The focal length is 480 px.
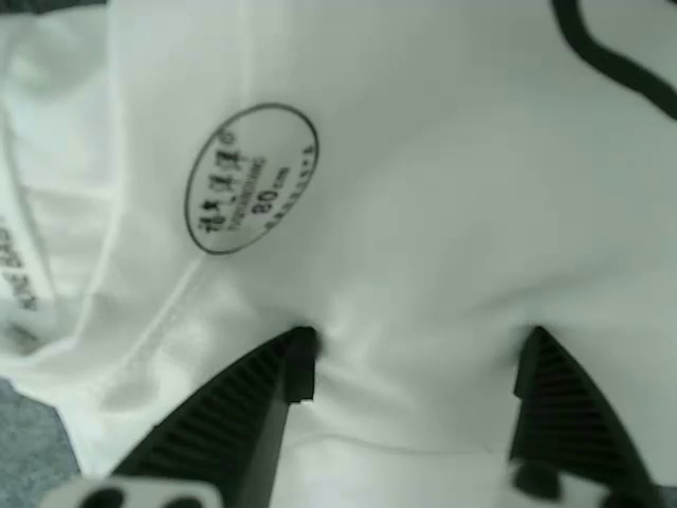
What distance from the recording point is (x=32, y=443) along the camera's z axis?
0.412ft

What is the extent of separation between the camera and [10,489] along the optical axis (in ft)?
0.44

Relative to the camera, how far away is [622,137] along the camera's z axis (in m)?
0.10

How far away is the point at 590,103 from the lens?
0.10 meters

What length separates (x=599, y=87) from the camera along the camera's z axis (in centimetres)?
9.7

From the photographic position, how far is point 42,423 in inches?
4.80
